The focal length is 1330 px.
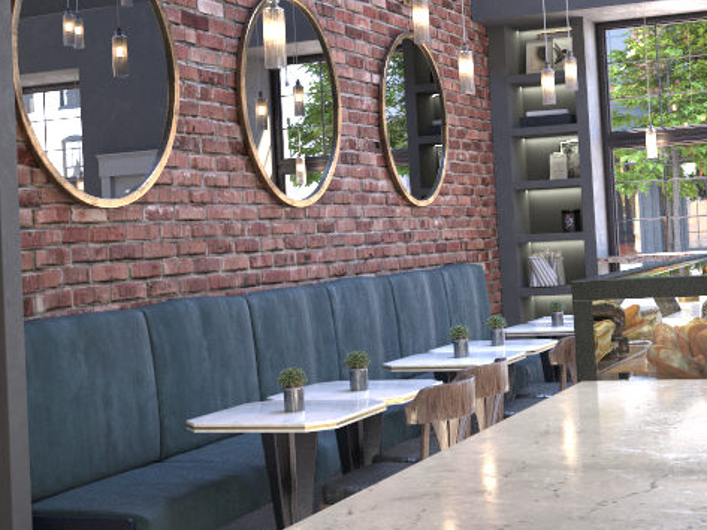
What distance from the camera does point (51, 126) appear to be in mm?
5371

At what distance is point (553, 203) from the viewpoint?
10.7 meters

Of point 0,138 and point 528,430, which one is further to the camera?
point 0,138

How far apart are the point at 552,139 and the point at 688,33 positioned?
4.55 feet

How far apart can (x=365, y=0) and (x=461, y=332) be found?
2.66 meters

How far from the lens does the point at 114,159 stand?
18.9 feet

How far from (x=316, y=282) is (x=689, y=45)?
14.2ft

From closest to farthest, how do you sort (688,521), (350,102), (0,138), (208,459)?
1. (688,521)
2. (0,138)
3. (208,459)
4. (350,102)

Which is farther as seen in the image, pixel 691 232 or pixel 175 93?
pixel 691 232

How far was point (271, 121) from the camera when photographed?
23.1 feet

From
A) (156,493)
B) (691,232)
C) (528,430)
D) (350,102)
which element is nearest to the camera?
(528,430)

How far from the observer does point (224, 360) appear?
6196 mm

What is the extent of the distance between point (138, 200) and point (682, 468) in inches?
193

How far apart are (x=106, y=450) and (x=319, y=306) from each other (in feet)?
6.69

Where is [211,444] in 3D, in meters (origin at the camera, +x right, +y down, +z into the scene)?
(-0.63, 0.79, 6.05)

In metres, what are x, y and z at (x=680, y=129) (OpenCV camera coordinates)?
(2.58, -1.07, 10.24)

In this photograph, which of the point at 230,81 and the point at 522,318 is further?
the point at 522,318

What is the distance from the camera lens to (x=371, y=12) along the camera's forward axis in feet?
27.5

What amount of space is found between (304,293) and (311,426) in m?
2.41

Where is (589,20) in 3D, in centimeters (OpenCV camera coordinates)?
(187, -195, 1033)

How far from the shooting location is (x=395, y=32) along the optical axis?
28.7ft

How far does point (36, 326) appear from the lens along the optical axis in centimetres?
507

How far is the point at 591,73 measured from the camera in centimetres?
1029
